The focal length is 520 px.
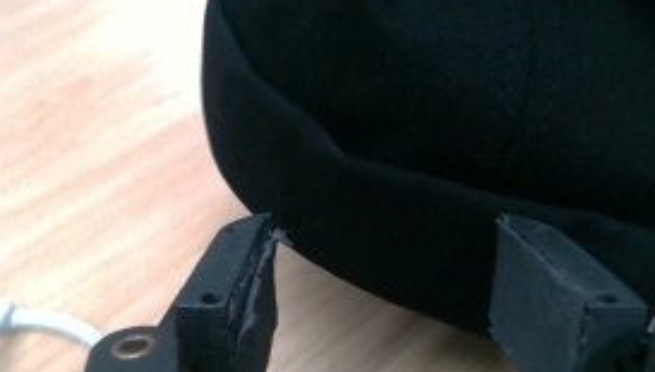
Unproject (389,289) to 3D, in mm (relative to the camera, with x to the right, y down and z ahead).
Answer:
(15, 25, 123)

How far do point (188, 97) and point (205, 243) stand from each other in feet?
0.31

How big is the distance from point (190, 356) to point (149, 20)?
0.29 meters

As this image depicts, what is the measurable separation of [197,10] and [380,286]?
0.25 m

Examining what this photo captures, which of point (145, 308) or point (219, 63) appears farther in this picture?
point (145, 308)

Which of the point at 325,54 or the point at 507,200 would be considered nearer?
the point at 507,200

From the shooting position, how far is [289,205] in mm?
118

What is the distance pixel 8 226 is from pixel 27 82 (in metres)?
0.11

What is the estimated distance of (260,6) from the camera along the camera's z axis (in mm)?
108

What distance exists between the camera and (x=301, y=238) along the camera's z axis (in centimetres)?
11.5

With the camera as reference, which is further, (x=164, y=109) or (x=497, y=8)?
(x=164, y=109)

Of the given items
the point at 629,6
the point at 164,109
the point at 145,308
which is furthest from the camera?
the point at 164,109

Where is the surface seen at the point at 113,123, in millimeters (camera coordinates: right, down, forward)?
(-104, -30, 256)

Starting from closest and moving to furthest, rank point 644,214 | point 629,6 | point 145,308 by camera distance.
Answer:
point 644,214 → point 629,6 → point 145,308

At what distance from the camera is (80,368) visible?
0.554ft

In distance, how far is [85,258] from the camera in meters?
0.20

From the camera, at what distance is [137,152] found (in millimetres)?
239

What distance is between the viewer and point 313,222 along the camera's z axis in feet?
0.38

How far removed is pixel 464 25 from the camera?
104 mm

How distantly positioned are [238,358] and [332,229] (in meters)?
0.05

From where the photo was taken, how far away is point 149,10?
0.33 meters

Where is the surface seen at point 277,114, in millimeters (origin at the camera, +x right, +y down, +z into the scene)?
(-11, -16, 115)

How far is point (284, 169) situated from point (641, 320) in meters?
0.08
